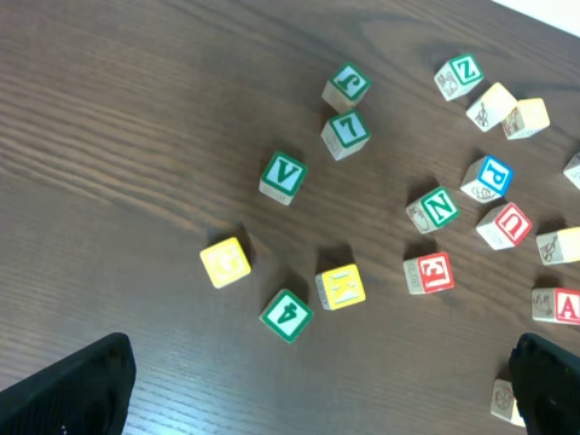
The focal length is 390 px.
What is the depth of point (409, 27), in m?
0.416
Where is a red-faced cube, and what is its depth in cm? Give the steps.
Position in the image: (428, 270)
Edge pixels: (406, 279), (449, 269)
Size in pixels = √((449 - 406)² + (279 - 269)²) = 44 px
True size ≈ 3.8 cm
Depth = focal length × true size / size in pixels = 390 × 3.8 / 44 = 33.7 cm
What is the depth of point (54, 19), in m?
0.343
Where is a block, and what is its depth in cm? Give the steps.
Position in the image: (224, 259)
Edge pixels: (206, 271), (244, 254)
Size in pixels = √((244 - 206)² + (271 - 254)²) = 42 px
True size ≈ 3.0 cm
Depth = focal length × true size / size in pixels = 390 × 3.0 / 42 = 27.9 cm
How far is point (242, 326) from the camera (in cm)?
32.1
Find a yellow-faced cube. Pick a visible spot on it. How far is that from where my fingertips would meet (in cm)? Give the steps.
Where the fingertips would meet: at (315, 357), depth ≈ 9.5 cm
Yellow-faced cube: at (338, 283), depth ≈ 31.4 cm
Ahead = object depth - fingertip depth = 31.4 - 9.5 = 21.9 cm
Right of the fingertips ≈ 1.6 cm
Down from the fingertips ≈ 1.8 cm
Straight-line distance = √(ahead² + right² + down²) = √(21.9² + 1.6² + 1.8²) = 22.0 cm
